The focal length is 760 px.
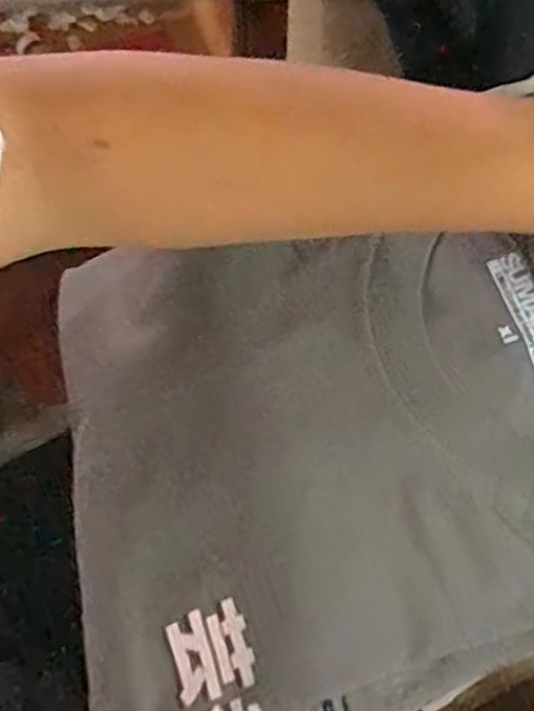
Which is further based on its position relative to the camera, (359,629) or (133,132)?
(359,629)

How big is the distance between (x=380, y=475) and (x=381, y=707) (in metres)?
0.079

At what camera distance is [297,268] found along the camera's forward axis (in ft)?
1.068

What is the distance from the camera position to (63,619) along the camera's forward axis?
51.1 cm

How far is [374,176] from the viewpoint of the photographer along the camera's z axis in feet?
0.853

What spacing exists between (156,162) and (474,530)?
0.181m

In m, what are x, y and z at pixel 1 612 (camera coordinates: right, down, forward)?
(-0.155, 0.149, 0.515)

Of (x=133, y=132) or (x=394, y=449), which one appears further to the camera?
(x=394, y=449)

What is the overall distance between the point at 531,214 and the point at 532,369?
0.237 feet

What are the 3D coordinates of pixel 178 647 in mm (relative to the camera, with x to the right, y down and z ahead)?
(-30, 105, 309)

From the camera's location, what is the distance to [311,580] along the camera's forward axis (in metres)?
0.297

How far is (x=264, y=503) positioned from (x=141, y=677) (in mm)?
77

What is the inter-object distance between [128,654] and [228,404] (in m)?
0.098

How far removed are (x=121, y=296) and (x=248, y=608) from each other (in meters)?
0.148

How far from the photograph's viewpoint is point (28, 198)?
0.902ft

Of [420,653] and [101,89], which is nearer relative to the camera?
[101,89]

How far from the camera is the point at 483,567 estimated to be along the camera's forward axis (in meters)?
0.295

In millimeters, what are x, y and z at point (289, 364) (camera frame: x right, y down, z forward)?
(10, 2, 310)

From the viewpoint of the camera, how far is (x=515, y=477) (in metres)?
0.298

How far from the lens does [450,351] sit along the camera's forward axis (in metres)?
0.307

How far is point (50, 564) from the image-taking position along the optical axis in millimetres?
522
